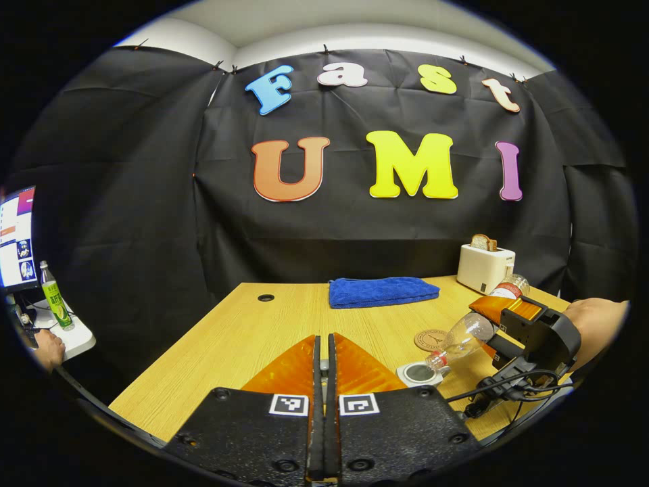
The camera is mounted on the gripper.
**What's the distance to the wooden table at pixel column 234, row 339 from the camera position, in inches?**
15.1 in

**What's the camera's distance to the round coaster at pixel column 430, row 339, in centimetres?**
36.9 cm

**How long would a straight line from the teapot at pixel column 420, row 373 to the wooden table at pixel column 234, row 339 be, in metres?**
0.358 m

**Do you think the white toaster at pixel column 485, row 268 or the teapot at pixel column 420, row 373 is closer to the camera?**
The teapot

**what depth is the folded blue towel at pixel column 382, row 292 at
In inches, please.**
23.2 in

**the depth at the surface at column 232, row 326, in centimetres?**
43.6 cm

